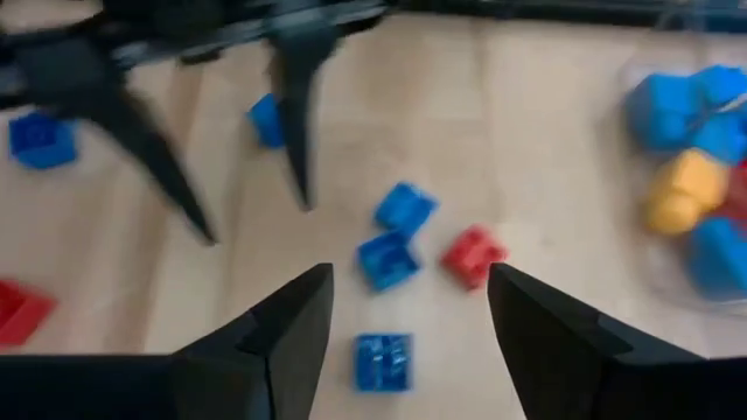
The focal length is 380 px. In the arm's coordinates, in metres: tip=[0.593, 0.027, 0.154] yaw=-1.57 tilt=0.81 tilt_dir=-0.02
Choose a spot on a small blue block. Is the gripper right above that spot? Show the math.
Small blue block: at (382, 349)
Where the gripper would land: (387, 336)
Offset right in the picture ~ -0.003 m
Offset up in the picture ~ -0.007 m
Picture right, in the arm's axes = (cos(yaw), sin(yaw)) = (cos(-1.57), sin(-1.57)) = (0.001, -1.000)
Picture up, in the arm's axes = (-sin(yaw), cos(yaw)) = (1.000, 0.001)
Move = offset right * picture right + offset up * picture up = -0.003 * (0.001, -1.000) + (-0.007) * (1.000, 0.001) = (-0.007, 0.003) m
New position = tip + move = (0.593, 0.027) + (-0.007, 0.003) = (0.586, 0.030) m
Distance to move = sqrt((-0.007)**2 + 0.003**2) = 0.008 m
Lined up (within 0.02 m)? 0.008 < 0.02, so yes
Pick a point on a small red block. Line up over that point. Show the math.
Small red block: at (475, 251)
Where the gripper would land: (387, 336)
Offset right in the picture ~ 0.059 m
Offset up in the picture ~ 0.054 m
Picture right, in the arm's axes = (cos(yaw), sin(yaw)) = (cos(-1.57), sin(-1.57)) = (0.001, -1.000)
Picture up, in the arm's axes = (-sin(yaw), cos(yaw)) = (1.000, 0.001)
Move = offset right * picture right + offset up * picture up = 0.059 * (0.001, -1.000) + 0.054 * (1.000, 0.001) = (0.054, -0.059) m
New position = tip + move = (0.593, 0.027) + (0.054, -0.059) = (0.647, -0.032) m
Distance to move = sqrt(0.054**2 + (-0.059)**2) = 0.080 m
Already lined up (within 0.02 m)? 0.080 >= 0.02, so no
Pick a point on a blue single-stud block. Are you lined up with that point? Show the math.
Blue single-stud block: at (42, 135)
Where the gripper would land: (387, 336)
Offset right in the picture ~ -0.239 m
Offset up in the picture ~ 0.128 m
Picture right, in the arm's axes = (cos(yaw), sin(yaw)) = (cos(-1.57), sin(-1.57)) = (0.001, -1.000)
Picture up, in the arm's axes = (-sin(yaw), cos(yaw)) = (1.000, 0.001)
Move = offset right * picture right + offset up * picture up = -0.239 * (0.001, -1.000) + 0.128 * (1.000, 0.001) = (0.128, 0.239) m
New position = tip + move = (0.593, 0.027) + (0.128, 0.239) = (0.721, 0.266) m
Distance to move = sqrt(0.128**2 + 0.239**2) = 0.271 m
Lined up (within 0.02 m)? 0.271 >= 0.02, so no
